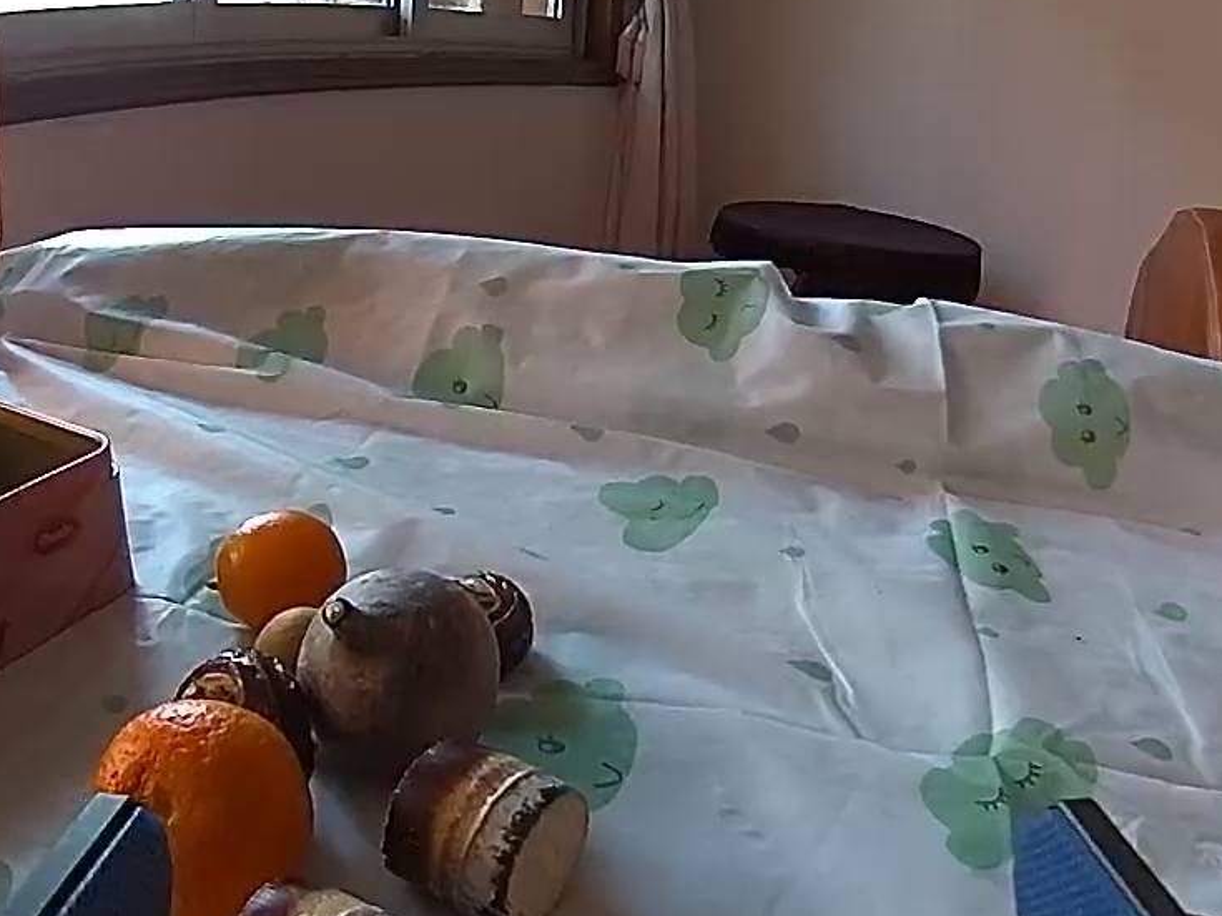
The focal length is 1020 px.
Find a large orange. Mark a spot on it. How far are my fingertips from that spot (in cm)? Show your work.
Where the fingertips would meet: at (598, 792), depth ≈ 12.9 cm
Large orange: at (288, 561), depth ≈ 28.0 cm
Forward = object depth − fingertip depth = 28.0 − 12.9 = 15.1 cm
Right of the fingertips ≈ -8.6 cm
Down from the fingertips ≈ -2.2 cm
Straight-line distance = √(forward² + right² + down²) = √(15.1² + (-8.6)² + (-2.2)²) = 17.5 cm
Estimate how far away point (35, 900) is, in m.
0.080
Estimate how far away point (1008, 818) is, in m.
0.224
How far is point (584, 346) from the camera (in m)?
0.461
